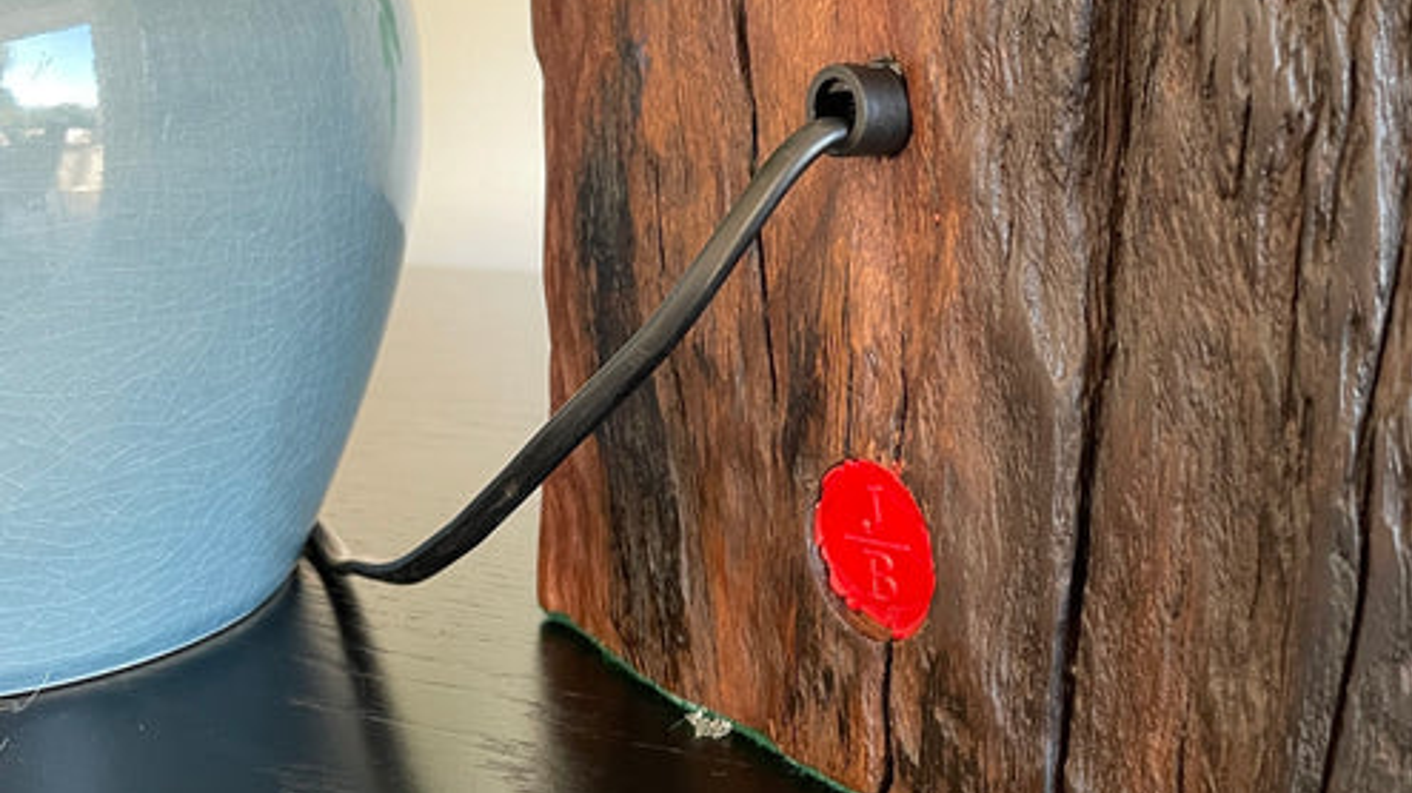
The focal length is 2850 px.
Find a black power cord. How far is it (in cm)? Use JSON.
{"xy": [825, 132], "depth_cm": 37.7}
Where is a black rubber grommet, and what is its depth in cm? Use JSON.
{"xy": [862, 106], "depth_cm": 37.7}
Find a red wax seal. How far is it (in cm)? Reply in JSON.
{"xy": [874, 549], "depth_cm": 38.9}
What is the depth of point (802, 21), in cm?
39.5
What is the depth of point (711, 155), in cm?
41.4
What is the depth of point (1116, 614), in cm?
36.1
